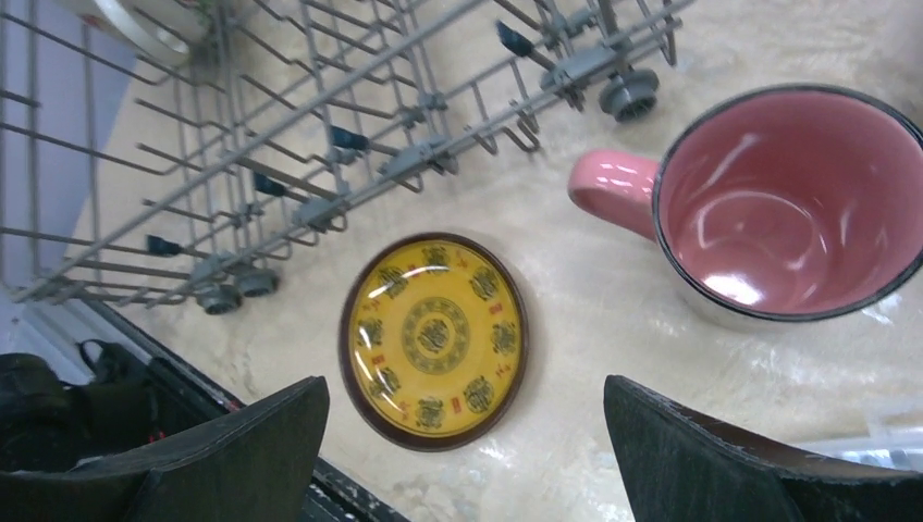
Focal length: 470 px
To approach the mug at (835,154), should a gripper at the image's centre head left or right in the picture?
right

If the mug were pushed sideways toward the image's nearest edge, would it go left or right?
right

